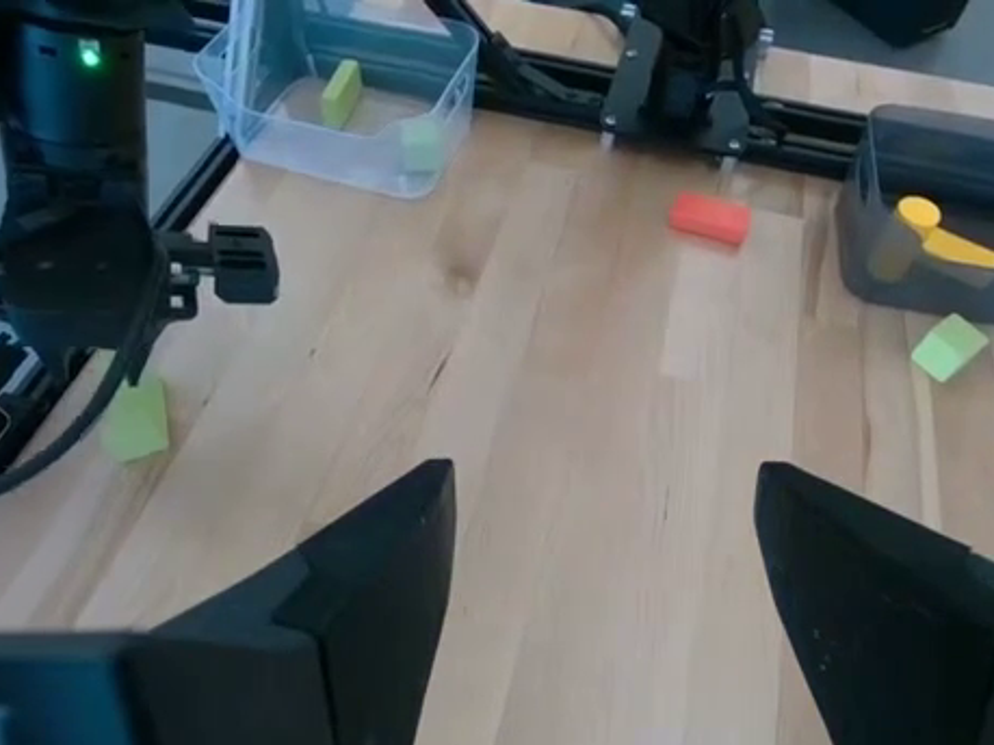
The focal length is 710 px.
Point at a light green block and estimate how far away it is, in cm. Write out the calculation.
Position in the image: (951, 345)
Endpoints: (925, 371), (971, 325)
Size in pixels = sqrt((971 - 925)^2 + (371 - 325)^2) = 65 px
True size ≈ 4.3 cm
Distance = focal length * true size / size in pixels = 710 * 4.3 / 65 = 47.0 cm
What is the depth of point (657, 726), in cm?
36.5
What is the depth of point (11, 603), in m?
0.384
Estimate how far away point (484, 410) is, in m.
0.466
